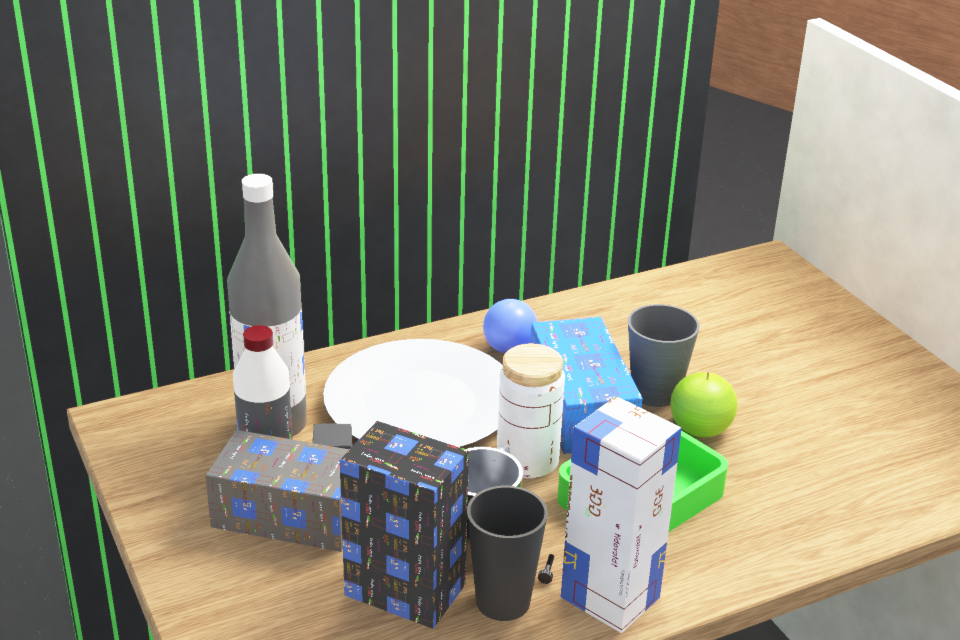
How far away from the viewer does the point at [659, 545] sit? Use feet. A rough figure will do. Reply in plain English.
4 ft.

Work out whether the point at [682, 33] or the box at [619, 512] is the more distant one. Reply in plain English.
The point at [682, 33], by depth.

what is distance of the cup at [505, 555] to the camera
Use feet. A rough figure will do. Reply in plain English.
4 ft from the camera.

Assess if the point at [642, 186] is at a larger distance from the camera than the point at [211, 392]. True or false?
true

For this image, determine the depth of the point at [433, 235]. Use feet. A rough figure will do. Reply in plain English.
Roughly 6 ft.

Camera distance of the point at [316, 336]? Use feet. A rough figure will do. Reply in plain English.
It's about 6 ft away.

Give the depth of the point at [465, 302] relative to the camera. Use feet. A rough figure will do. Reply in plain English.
7 ft from the camera.

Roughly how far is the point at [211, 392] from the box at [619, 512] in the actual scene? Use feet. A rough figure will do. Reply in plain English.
About 2 ft, straight-line.

